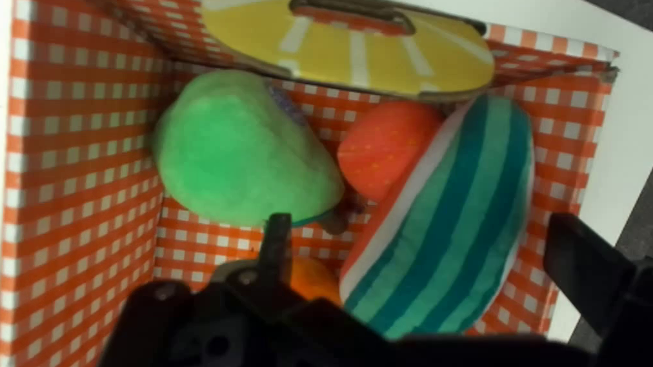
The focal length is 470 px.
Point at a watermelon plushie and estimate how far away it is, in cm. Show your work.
Pixel: (446, 225)
Edge pixels: (399, 189), (514, 257)
Size in the image = √((514 - 399)² + (257 - 189)²) = 134 px
Actual size ≈ 4.6 cm
Distance from the camera = focal length · actual size / size in the image = 470 · 4.6 / 134 = 16.1 cm
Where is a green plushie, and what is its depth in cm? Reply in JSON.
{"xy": [239, 148], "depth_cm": 17.5}
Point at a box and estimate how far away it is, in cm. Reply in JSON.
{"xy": [64, 148], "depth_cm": 15.4}
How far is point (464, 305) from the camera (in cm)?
17.0
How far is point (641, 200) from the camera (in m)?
1.114
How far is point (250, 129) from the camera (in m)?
0.176
